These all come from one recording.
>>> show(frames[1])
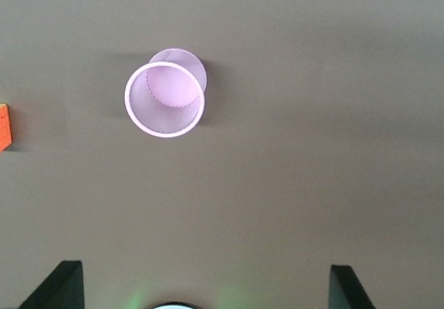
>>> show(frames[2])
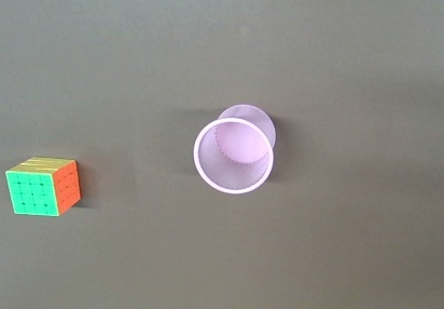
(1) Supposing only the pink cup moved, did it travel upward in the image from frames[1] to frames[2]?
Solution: no
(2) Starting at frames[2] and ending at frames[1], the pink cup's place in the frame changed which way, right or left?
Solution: left
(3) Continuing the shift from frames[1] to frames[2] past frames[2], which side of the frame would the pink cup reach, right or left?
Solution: right
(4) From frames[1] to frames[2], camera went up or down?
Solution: up
